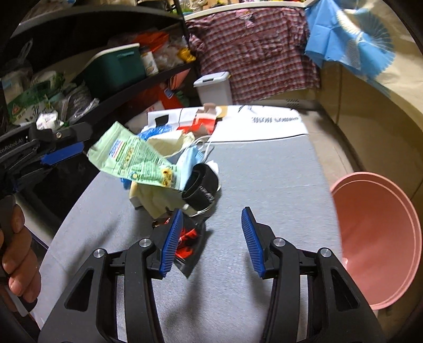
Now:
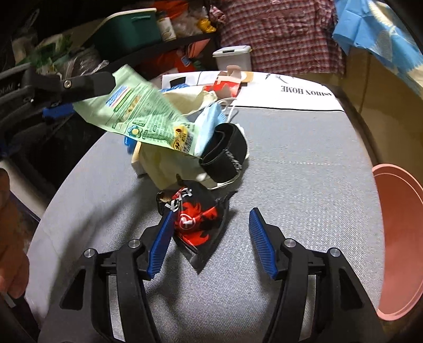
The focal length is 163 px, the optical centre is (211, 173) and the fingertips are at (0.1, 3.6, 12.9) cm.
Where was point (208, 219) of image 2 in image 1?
[190, 238]
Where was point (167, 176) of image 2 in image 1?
[159, 208]
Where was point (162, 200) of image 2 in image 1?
[157, 226]
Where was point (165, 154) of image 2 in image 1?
[157, 191]
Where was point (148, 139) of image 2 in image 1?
[145, 181]
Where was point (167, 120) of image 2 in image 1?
[155, 165]
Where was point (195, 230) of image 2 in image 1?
[182, 246]
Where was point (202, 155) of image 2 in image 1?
[184, 190]
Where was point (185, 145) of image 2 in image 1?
[171, 182]
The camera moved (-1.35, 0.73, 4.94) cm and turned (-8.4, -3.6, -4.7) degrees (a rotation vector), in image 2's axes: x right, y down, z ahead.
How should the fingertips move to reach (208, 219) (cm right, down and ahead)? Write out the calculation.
Same point in image 1: (190, 238)
Lens distortion: too large to triangulate
Depth ≈ 11.9 cm
Right of the camera = (x − centre x) × depth / focal length = (208 − 211) × 11.9 / 163 = -0.2 cm
Down from the camera = (y − centre y) × depth / focal length = (219 − 173) × 11.9 / 163 = 3.4 cm
Offset = (right, down, depth) − fingertips = (-0.2, 3.4, 11.9) − (0.1, 3.6, 12.9) = (-0.3, -0.2, -1.0) cm
Between the fingers? yes
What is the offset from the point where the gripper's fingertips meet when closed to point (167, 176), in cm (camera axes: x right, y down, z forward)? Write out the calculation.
Same point in image 1: (159, 208)
Lens distortion: small
Corrected for the turn = (159, 208) rotated by (8.4, 3.6, 4.7) degrees = (169, 179)
Disparity in y = 179 − 176 = 3 px, too small to triangulate
Depth ≈ 14.8 cm
Right of the camera ≈ -4.1 cm
Down from the camera ≈ 0.4 cm
Offset = (right, down, depth) − fingertips = (-4.1, 0.4, 14.8) − (0.1, 3.6, 12.9) = (-4.2, -3.2, 1.9) cm
Between the fingers? no
